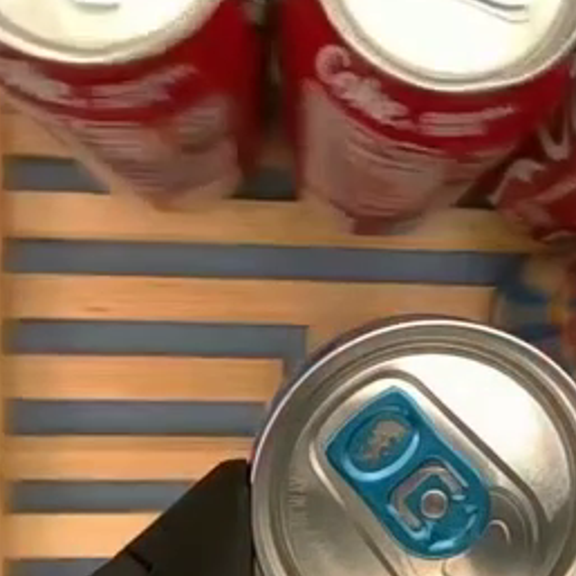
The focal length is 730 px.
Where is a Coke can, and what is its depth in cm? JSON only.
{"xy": [426, 48], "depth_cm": 12.9}
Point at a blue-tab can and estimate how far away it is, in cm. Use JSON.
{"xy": [431, 471], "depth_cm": 9.0}
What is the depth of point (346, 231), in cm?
24.8
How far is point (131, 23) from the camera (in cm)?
12.5
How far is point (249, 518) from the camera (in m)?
0.094
